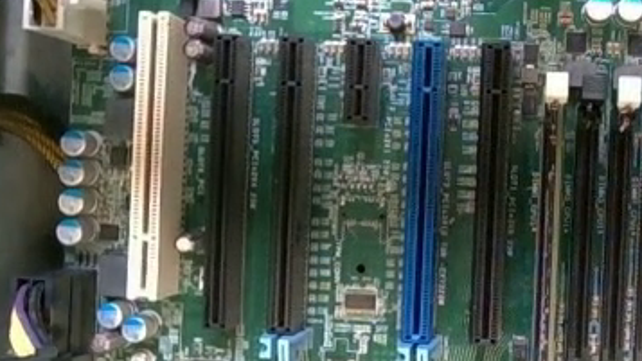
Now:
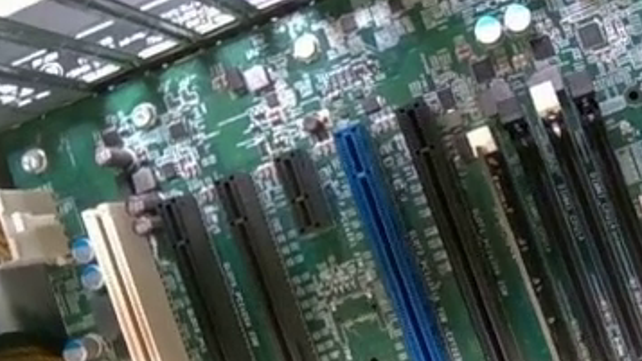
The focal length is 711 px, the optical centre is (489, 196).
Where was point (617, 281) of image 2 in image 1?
[618, 284]
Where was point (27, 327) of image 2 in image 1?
[34, 99]
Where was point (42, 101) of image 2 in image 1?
out of view
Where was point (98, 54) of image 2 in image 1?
out of view
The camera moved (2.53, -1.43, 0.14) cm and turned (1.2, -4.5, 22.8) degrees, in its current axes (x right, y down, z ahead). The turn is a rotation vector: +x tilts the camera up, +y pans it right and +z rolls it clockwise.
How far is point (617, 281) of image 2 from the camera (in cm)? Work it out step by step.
In image 1: (618, 284)
Lens distortion: small
With the camera's turn undone = (618, 284) rotated by (-1.2, 4.5, -22.8) degrees = (703, 231)
Shift in x = 703 - 617 = 86 px
Pixels from centre = 703 - 489 = 214 px
Depth = (focal length · move right - pixels from centre · move ahead) / shift = (711 · 2.53 - 214 · 0.14) / 86 = (1798.83 - 29.96) / 86 = 1768.87 / 86 = 20.6 cm
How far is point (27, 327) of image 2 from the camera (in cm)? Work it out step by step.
In image 1: (34, 99)
Lens distortion: small
With the camera's turn undone = (34, 99) rotated by (-1.2, 4.5, -22.8) degrees = (109, 282)
Shift in x = 109 - 27 = 82 px
Pixels from centre = 109 - 489 = -380 px
Depth = (focal length · move right - pixels from centre · move ahead) / shift = (711 · 2.53 - (-380) · 0.14) / 82 = (1798.83 - (-53.2)) / 82 = 1852.03 / 82 = 22.6 cm
